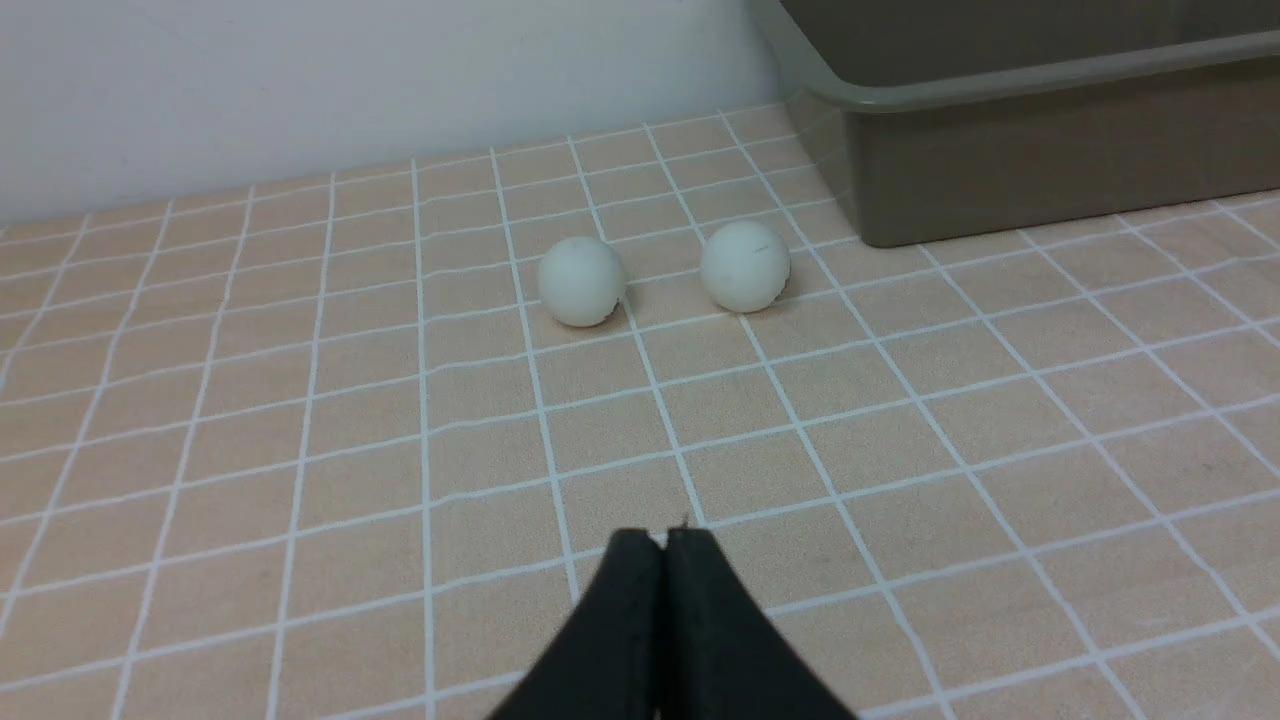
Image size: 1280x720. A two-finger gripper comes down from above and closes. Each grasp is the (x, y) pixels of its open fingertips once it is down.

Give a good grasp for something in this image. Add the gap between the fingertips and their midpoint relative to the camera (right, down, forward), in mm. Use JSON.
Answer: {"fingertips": [[677, 268], [819, 315]], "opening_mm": 72, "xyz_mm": [44, -35, 393]}

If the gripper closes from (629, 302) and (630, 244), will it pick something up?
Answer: No

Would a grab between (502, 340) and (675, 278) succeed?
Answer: Yes

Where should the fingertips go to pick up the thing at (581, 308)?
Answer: [[534, 323], [636, 281]]

